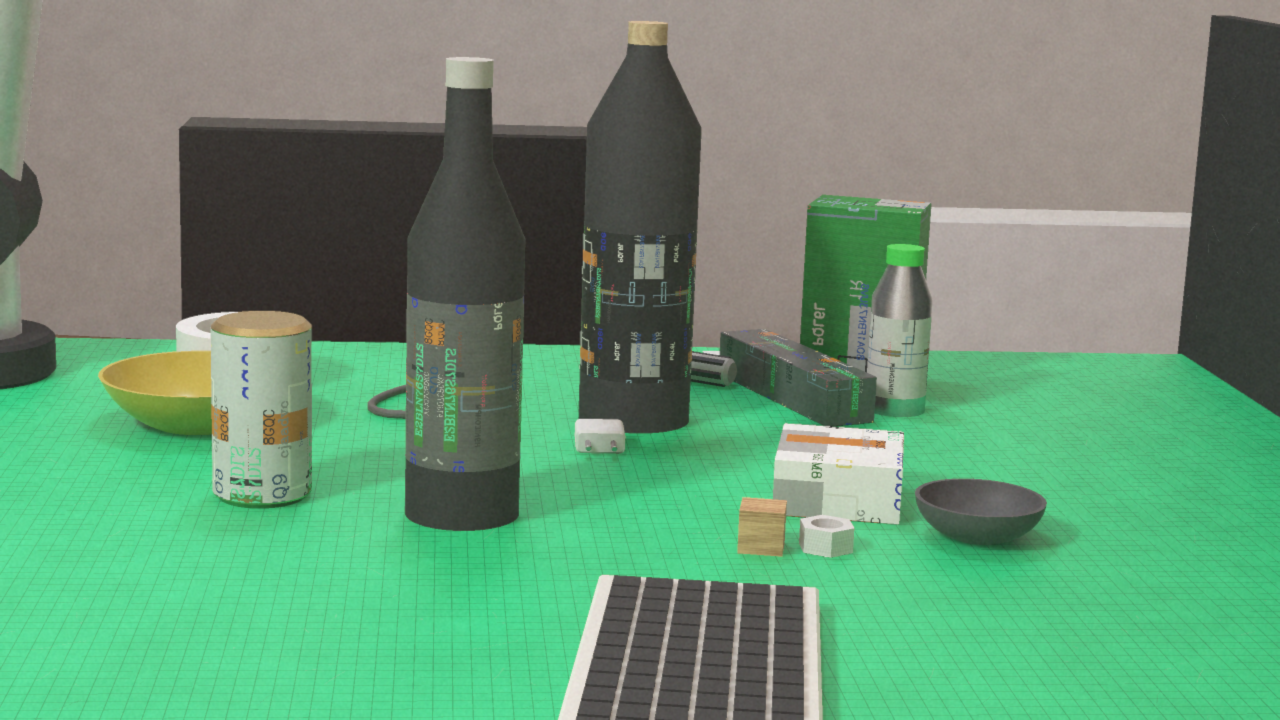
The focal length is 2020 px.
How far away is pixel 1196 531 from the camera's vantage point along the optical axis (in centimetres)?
136.9

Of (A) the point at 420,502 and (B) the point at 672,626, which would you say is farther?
(A) the point at 420,502

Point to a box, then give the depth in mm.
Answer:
(801, 377), 1629 mm

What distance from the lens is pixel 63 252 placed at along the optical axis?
4576 millimetres

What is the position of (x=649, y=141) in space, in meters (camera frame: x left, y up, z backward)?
(-0.007, 0.163, -1.509)

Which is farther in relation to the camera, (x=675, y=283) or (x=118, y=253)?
(x=118, y=253)

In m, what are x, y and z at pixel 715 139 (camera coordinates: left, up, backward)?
(-0.166, 0.484, -4.440)

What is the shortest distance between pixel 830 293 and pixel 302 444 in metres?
0.54

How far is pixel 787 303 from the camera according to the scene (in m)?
4.51

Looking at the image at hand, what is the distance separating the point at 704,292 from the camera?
177.90 inches

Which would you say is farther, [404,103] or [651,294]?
[404,103]

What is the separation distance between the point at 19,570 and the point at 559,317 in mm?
1854

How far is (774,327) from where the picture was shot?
4528 mm

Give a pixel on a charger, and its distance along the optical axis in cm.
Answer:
[599, 436], 149.8 cm

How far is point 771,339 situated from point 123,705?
2.695 ft

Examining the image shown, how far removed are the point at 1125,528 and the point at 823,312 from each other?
416 millimetres

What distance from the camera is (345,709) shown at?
1026mm

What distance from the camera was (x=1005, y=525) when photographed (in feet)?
4.26

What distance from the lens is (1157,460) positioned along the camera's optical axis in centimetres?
154.0
